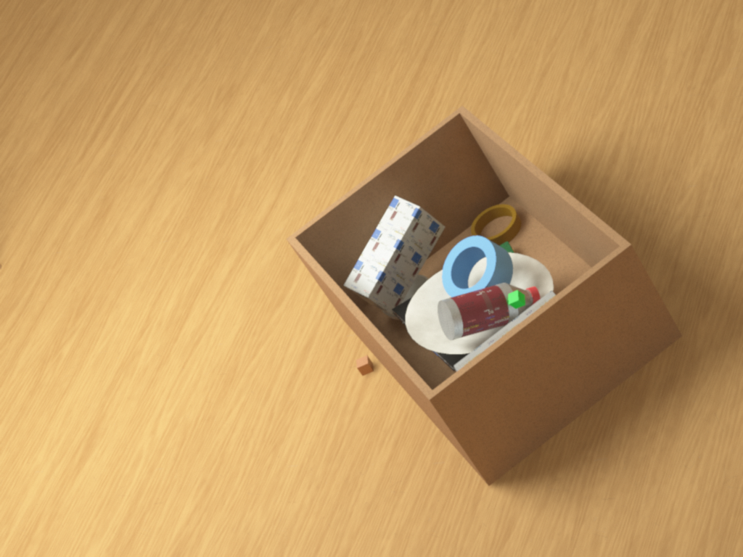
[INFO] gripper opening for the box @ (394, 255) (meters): 0.11
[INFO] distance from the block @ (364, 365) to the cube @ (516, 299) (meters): 0.41
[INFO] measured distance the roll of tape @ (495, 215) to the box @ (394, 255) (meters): 0.27
